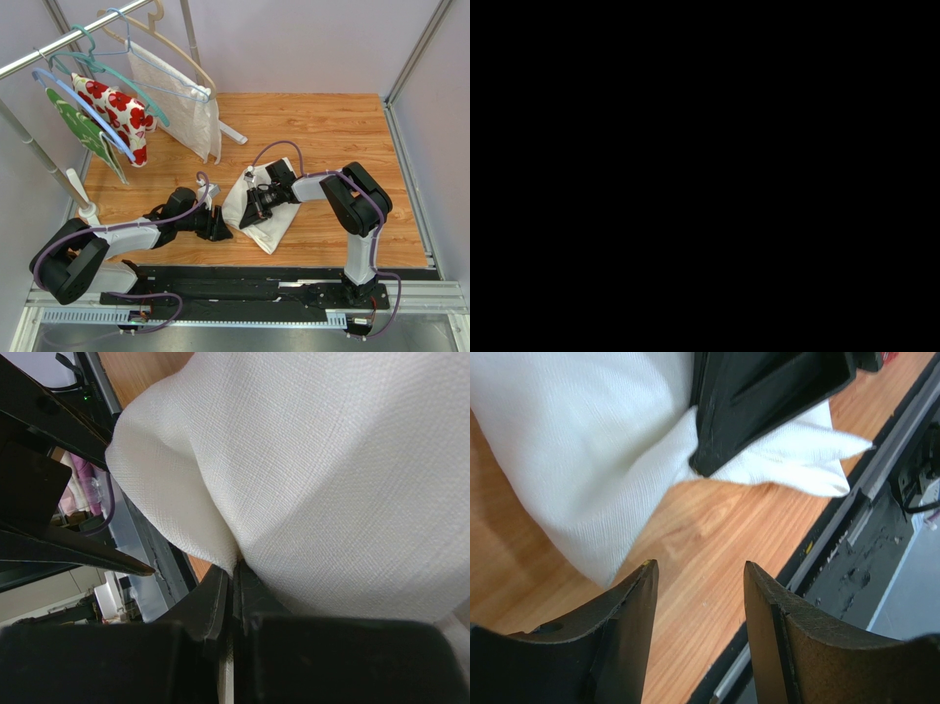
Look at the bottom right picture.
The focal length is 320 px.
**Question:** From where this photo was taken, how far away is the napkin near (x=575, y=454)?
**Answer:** 0.127 m

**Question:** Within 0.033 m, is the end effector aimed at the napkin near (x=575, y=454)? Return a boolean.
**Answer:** false

